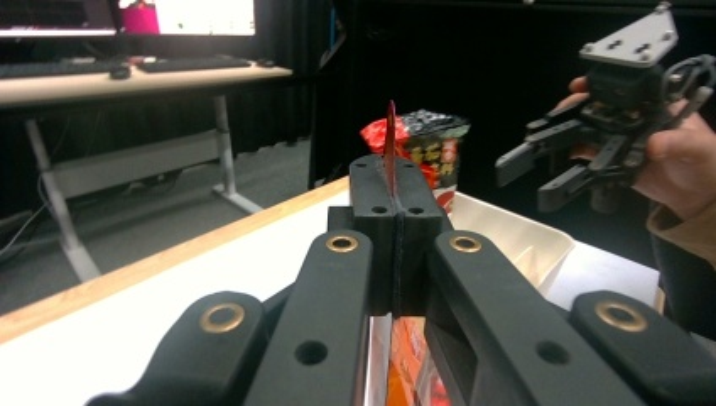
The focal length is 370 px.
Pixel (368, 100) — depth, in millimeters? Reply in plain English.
In this image, the depth of pixel (368, 100) is roughly 1670 mm.
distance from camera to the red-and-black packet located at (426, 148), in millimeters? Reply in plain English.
The camera is separated from the red-and-black packet located at (426, 148) by 485 mm.
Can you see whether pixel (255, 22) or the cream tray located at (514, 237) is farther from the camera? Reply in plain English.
Of pixel (255, 22) and the cream tray located at (514, 237), the one sitting further away is pixel (255, 22).
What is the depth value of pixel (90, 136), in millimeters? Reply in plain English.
The z-distance from the camera to pixel (90, 136) is 1825 mm.
